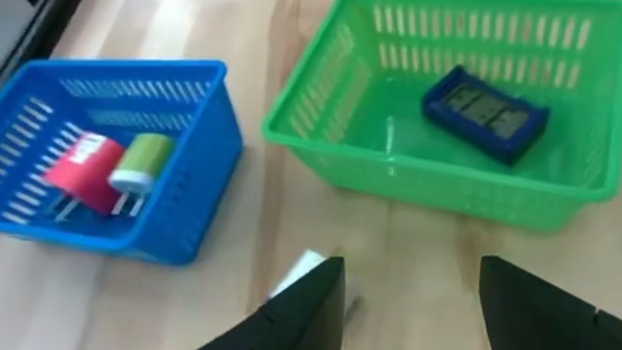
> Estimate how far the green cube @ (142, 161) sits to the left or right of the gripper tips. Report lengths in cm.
left 14.2 centimetres
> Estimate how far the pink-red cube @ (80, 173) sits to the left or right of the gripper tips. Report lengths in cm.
left 17.8 centimetres
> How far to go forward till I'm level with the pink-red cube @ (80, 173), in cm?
13.3 centimetres
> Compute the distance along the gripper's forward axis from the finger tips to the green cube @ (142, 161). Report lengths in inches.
5.3 inches
